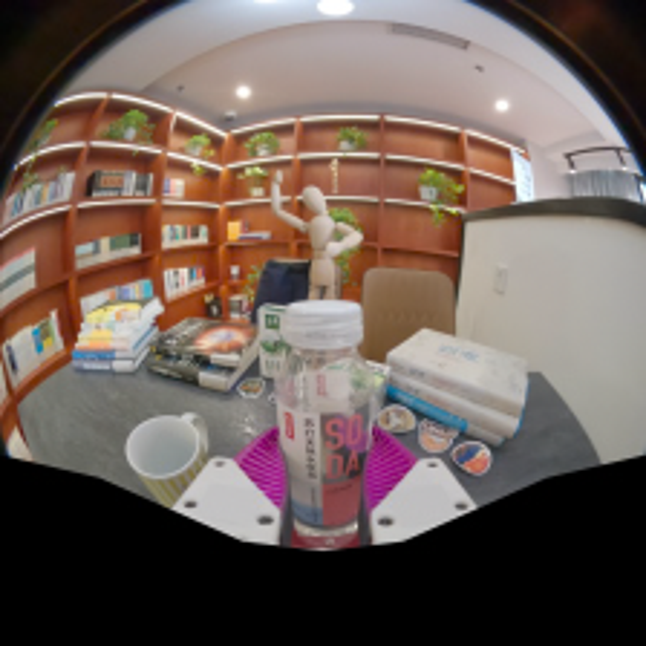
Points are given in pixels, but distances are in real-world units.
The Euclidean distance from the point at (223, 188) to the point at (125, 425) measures two hundred fifty centimetres.
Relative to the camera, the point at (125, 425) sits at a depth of twenty-six centimetres.
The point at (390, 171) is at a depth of one hundred ninety-five centimetres.
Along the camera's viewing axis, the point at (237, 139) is two hundred ten centimetres out.
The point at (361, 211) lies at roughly two hundred thirteen centimetres from the camera.
